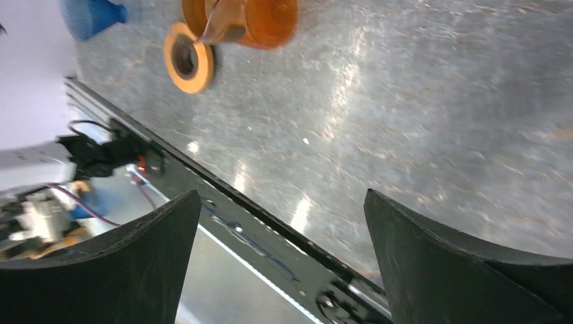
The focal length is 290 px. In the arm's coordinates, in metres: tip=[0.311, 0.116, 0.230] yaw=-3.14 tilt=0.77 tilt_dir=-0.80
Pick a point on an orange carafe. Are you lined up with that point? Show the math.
Orange carafe: at (255, 23)
Going straight down, the gripper lands at: (394, 120)
Gap right in the picture ≈ -0.138 m
Gap up in the picture ≈ 0.100 m
Picture right, in the arm's axes = (cos(yaw), sin(yaw)) = (cos(-3.14), sin(-3.14)) = (-1.000, -0.002)
Picture up, in the arm's axes = (-sin(yaw), cos(yaw)) = (0.002, -1.000)
Move = gap right × picture right + gap up × picture up = -0.138 × (-1.000, -0.002) + 0.100 × (0.002, -1.000) = (0.138, -0.100) m
New position = tip + move = (0.311, 0.116) + (0.138, -0.100) = (0.449, 0.016) m
Distance to move = √(0.138² + (-0.100)²) = 0.170 m
Lined up (within 0.02 m)? 0.170 ≥ 0.02, so no
